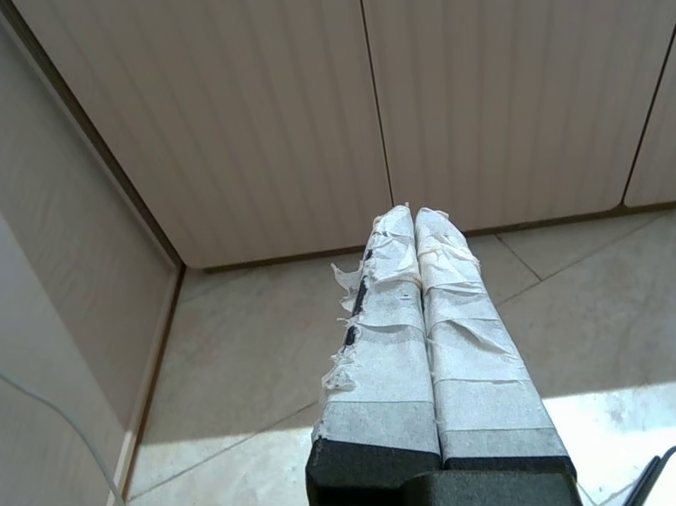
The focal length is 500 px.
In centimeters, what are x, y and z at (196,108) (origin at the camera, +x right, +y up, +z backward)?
(-20.6, 21.1, -74.7)

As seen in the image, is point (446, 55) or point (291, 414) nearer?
point (446, 55)

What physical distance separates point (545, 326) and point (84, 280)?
733 millimetres

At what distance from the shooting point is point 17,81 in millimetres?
686

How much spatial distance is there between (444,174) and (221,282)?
0.504 metres

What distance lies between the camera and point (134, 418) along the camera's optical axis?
2.740 ft

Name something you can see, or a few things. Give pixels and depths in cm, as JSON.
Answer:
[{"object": "cabinet", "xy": [364, 88], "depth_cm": 72.4}]

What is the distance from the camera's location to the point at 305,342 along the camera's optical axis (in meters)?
0.903

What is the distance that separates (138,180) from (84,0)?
0.291 meters

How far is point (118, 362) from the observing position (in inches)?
32.47

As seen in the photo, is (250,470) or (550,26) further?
(250,470)

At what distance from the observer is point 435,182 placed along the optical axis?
2.806 feet

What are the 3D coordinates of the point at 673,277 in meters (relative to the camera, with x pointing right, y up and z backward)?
(0.585, -0.043, -0.832)

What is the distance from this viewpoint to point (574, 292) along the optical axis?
85.4 cm

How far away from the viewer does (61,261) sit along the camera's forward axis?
72.1 centimetres

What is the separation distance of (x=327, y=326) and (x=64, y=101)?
1.792 ft

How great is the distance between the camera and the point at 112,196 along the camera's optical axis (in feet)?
2.878
